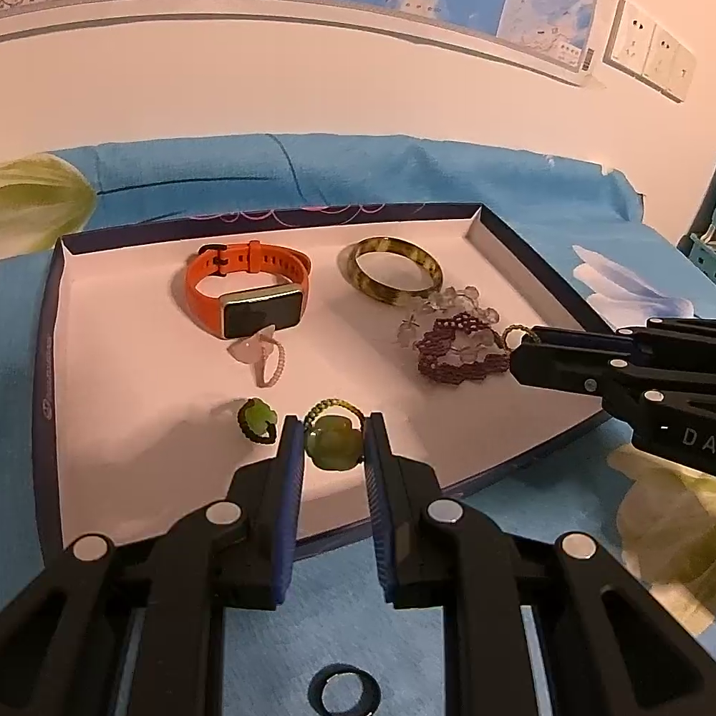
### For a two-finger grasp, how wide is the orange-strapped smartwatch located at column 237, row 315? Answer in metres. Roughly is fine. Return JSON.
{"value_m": 0.06}

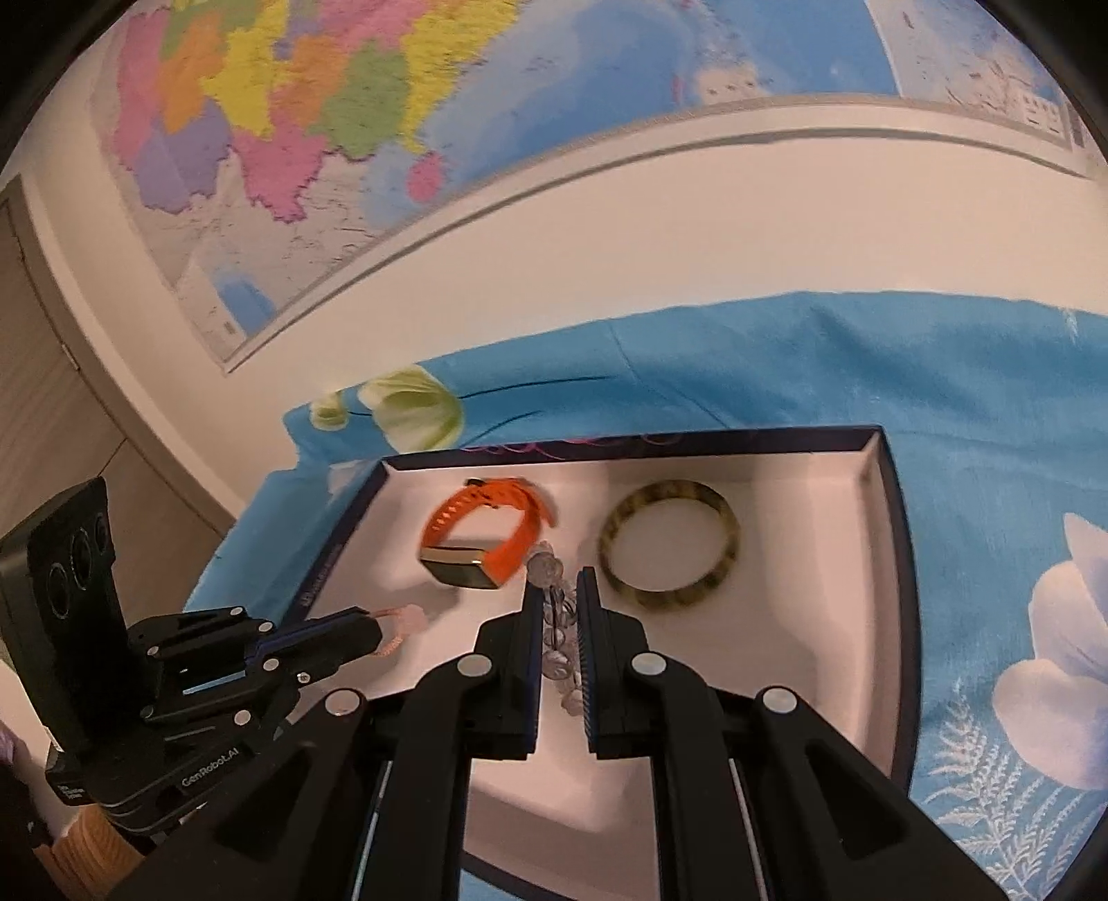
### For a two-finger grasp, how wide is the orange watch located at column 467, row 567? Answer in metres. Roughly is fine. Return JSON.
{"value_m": 0.07}

